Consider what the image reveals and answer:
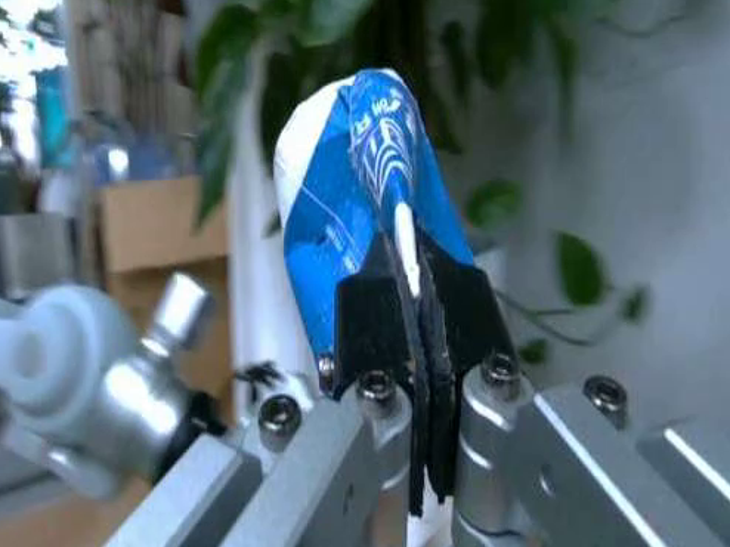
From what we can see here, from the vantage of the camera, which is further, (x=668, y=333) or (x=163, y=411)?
(x=668, y=333)

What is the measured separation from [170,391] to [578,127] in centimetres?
91.5

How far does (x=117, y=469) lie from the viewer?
343mm

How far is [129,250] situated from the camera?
1136mm

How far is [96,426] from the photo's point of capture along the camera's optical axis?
32.8cm

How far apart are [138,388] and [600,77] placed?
0.93 metres

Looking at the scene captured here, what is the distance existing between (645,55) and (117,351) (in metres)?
0.93

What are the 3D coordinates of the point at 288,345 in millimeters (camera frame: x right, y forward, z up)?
(-185, 1155, -128)

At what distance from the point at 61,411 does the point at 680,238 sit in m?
0.93

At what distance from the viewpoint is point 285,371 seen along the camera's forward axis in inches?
44.60

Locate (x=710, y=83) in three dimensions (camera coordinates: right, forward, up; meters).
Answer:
(0.562, 0.788, 0.233)

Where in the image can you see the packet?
(358, 200)

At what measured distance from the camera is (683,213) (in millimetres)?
843

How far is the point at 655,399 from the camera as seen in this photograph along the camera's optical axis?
0.91 m

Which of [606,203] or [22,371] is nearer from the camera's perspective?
[22,371]

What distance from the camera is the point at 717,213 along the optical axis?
80.1cm

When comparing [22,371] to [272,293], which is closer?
[22,371]

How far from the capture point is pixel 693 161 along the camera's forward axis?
0.82 meters
